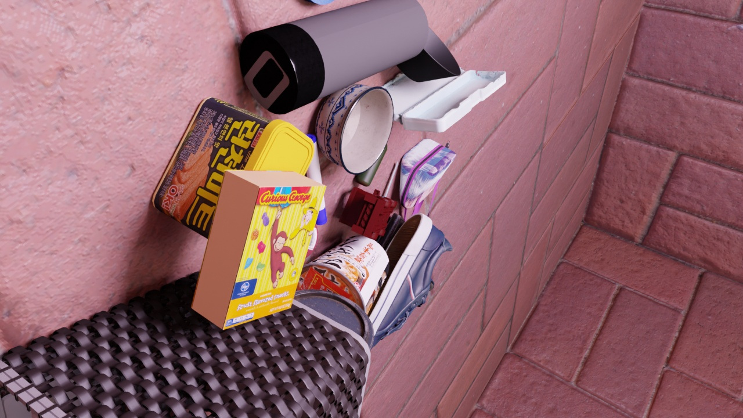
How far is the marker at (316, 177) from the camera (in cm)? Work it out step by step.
Edge pixels: (308, 133), (321, 225)
Real span parallel to the image plane: about 12.3 cm
Apparent span = sqrt((321 - 308)^2 + (225 - 133)^2) = 93 px
Focal length: about 530 px
Distance from the camera = focal length * real span / apparent span = 530 * 12.3 / 93 = 70.1 cm
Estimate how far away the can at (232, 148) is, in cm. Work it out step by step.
Edge pixels: (264, 118), (203, 236)
Real span parallel to the image plane: about 12.9 cm
Apparent span = sqrt((264 - 203)^2 + (236 - 118)^2) = 133 px
Distance from the camera = focal length * real span / apparent span = 530 * 12.9 / 133 = 51.4 cm
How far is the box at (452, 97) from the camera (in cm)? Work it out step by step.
Edge pixels: (382, 87), (506, 80)
Real span parallel to the image plane: about 18.0 cm
Apparent span = sqrt((506 - 382)^2 + (87 - 80)^2) = 124 px
Distance from the camera = focal length * real span / apparent span = 530 * 18.0 / 124 = 76.9 cm
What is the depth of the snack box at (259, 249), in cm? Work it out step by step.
Edge pixels: (274, 171), (228, 328)
Real span parallel to the image plane: about 14.6 cm
Apparent span = sqrt((274 - 228)^2 + (328 - 171)^2) = 164 px
Distance from the camera = focal length * real span / apparent span = 530 * 14.6 / 164 = 47.2 cm
